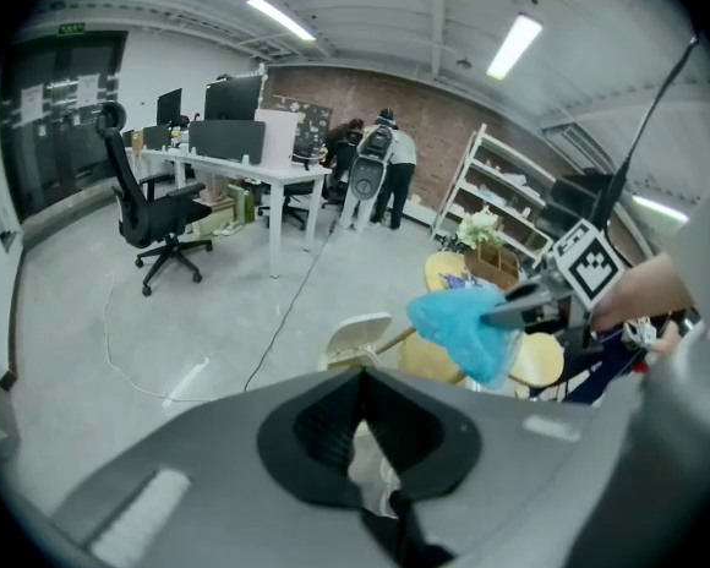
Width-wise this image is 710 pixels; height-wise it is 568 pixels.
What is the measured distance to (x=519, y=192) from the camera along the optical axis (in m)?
2.378

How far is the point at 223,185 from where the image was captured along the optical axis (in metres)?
1.408

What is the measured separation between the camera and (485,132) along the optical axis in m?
2.231

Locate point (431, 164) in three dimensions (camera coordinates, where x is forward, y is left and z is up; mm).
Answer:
(2875, -1415, 2205)

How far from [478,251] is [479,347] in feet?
1.740

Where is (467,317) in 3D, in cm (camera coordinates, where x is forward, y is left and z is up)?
(23.8, -16.0, -5.0)

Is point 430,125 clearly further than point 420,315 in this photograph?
Yes

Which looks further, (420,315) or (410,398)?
(420,315)

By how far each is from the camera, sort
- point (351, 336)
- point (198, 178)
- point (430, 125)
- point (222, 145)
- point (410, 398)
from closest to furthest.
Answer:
point (410, 398), point (351, 336), point (222, 145), point (198, 178), point (430, 125)

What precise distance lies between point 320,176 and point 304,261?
0.716 metres

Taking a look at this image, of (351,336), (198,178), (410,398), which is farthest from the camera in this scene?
(198,178)

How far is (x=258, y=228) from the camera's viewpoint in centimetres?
178.9

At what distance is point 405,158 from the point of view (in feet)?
6.491

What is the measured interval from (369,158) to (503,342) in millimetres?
1933

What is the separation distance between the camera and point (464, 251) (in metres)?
2.434

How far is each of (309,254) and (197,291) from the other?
3.204 feet

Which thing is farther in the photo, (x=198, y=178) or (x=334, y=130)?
(x=334, y=130)

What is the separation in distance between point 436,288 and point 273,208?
0.983 m

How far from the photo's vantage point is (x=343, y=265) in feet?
5.595

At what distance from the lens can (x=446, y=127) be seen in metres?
2.427

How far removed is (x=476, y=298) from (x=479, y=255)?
443 mm

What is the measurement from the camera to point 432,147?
269.8cm

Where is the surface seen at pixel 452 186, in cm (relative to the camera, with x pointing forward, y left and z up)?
(289.0, -179.1, 178.2)
